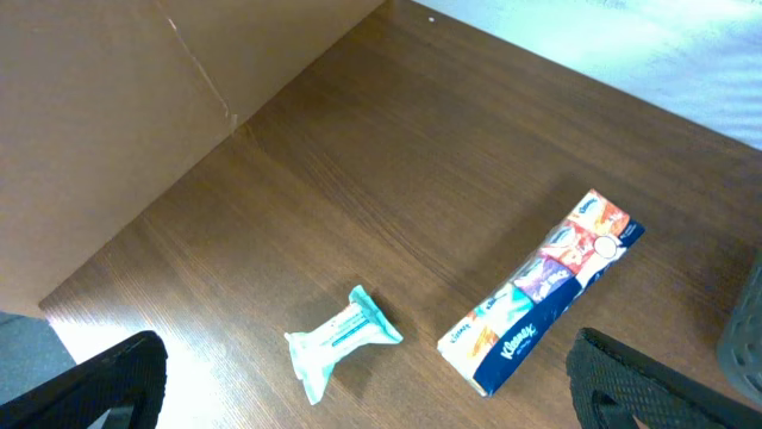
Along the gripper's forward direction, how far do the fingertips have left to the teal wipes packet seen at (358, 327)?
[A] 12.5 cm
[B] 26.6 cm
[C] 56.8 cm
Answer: [B] 26.6 cm
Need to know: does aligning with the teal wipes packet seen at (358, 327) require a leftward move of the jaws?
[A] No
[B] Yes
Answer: [B] Yes
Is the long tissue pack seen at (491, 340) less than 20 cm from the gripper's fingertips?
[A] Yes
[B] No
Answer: [B] No
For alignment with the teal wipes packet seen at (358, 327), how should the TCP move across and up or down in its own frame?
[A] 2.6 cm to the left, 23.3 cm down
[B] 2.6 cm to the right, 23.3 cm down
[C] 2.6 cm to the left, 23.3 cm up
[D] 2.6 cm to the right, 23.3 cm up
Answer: [A] 2.6 cm to the left, 23.3 cm down
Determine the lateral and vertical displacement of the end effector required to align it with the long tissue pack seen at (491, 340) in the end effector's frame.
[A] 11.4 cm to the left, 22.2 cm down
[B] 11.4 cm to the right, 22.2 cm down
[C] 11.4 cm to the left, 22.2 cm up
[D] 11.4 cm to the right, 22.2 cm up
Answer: [B] 11.4 cm to the right, 22.2 cm down
